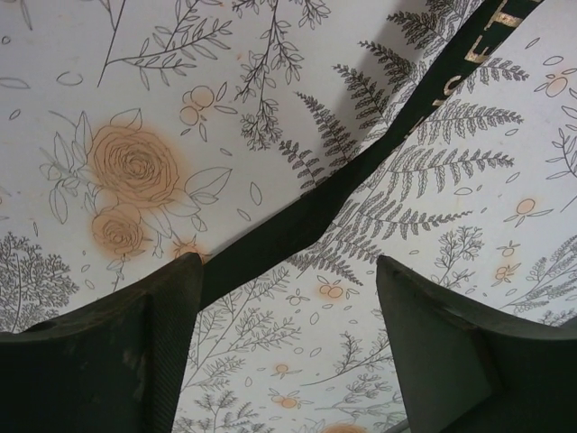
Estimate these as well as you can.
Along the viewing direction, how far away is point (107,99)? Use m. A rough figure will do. approx. 0.15 metres
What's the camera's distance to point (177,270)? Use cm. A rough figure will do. approx. 12 centimetres
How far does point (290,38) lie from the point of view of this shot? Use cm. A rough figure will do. approx. 13 centimetres
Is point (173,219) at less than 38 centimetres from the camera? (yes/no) yes
